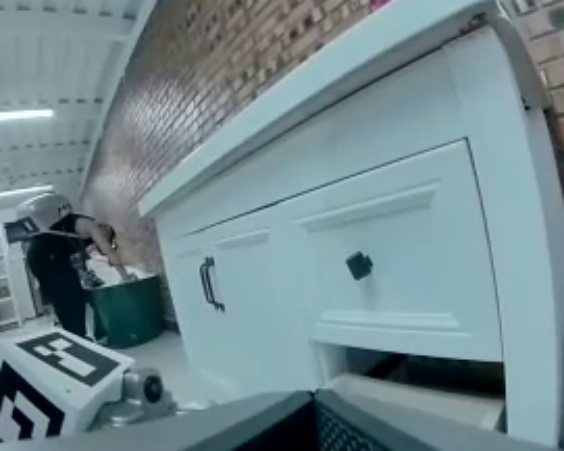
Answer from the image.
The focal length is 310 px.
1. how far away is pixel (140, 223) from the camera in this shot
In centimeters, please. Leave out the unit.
285.3
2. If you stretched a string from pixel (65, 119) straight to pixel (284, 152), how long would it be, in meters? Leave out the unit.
4.716
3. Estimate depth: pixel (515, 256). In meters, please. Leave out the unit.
0.233
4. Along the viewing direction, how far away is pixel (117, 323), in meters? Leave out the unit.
2.378
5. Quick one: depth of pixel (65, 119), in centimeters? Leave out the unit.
384.7
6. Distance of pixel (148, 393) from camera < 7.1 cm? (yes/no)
no
